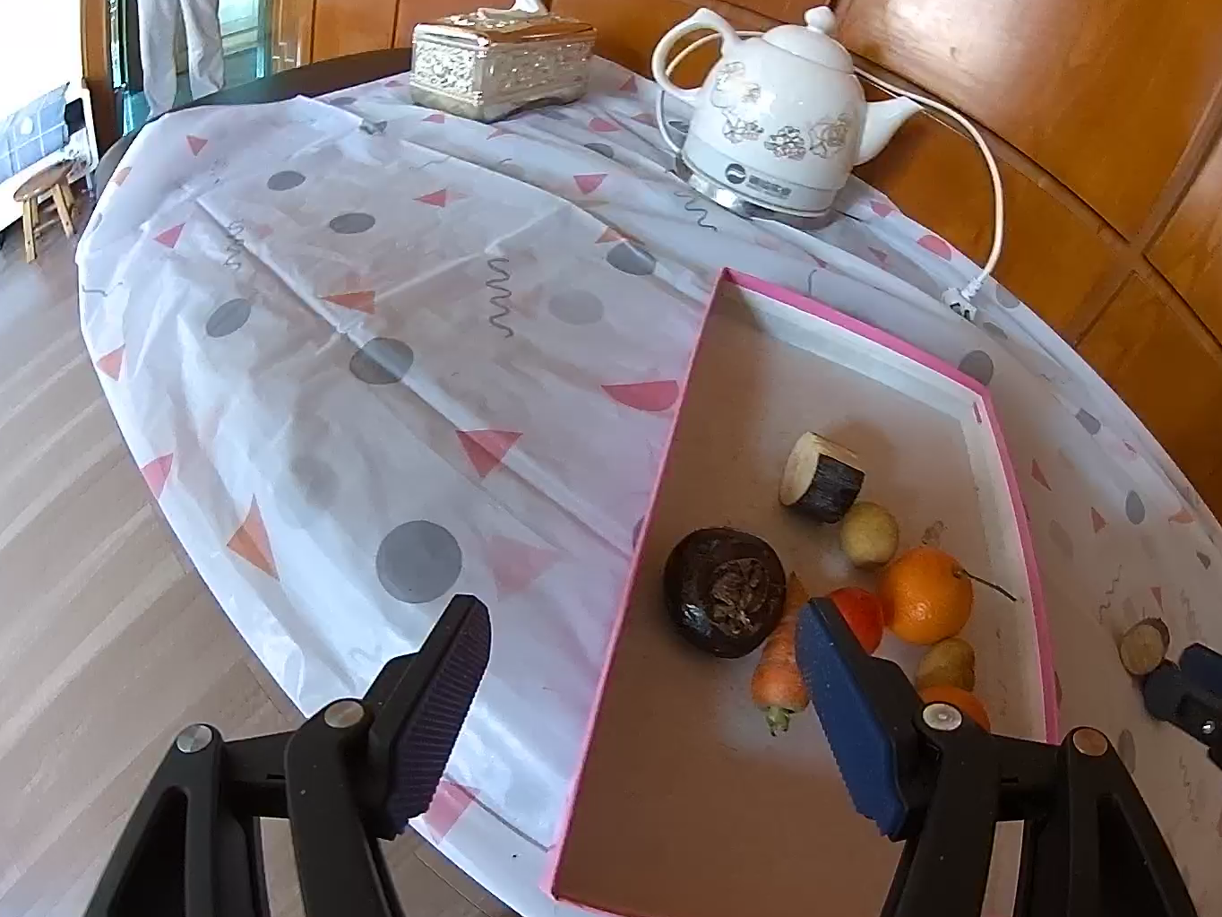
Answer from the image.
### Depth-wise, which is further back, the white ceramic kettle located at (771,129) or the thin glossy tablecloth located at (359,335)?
I think the white ceramic kettle.

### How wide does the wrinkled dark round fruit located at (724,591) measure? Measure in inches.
Maybe 1.7 in.

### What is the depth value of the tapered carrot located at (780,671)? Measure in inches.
Close to 6.5 in.

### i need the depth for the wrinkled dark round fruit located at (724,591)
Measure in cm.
It's 17.2 cm away.

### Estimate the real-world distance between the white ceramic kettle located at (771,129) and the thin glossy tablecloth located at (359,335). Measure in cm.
roughly 33.5 cm

